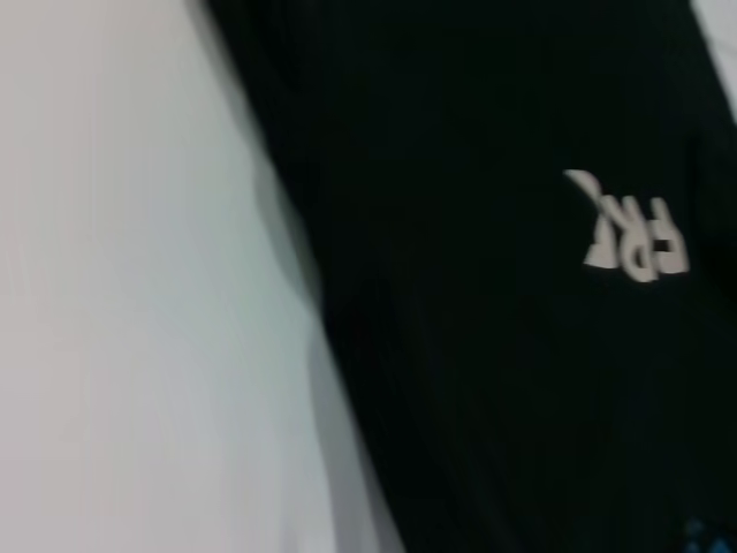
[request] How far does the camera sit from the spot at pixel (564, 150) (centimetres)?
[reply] approx. 36.6 centimetres
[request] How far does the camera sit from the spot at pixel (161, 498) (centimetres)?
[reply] approx. 19.3 centimetres
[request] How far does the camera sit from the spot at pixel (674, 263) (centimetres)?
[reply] approx. 40.3 centimetres
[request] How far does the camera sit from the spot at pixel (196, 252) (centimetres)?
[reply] approx. 22.5 centimetres
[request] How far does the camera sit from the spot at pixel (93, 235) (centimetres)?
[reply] approx. 20.4 centimetres
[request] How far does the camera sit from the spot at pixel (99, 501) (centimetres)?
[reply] approx. 18.3 centimetres
